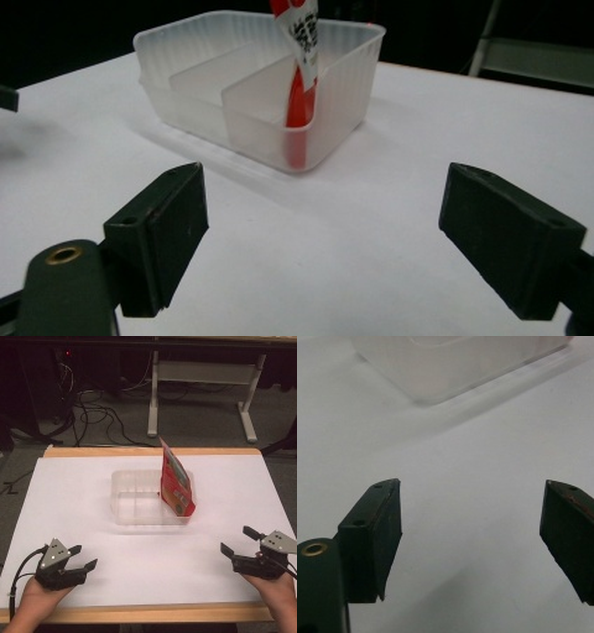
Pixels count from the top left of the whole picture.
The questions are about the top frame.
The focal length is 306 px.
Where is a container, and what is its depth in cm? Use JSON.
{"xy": [336, 90], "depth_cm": 24.1}
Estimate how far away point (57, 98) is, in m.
0.429
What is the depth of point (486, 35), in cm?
139.6
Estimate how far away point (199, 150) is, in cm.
31.0
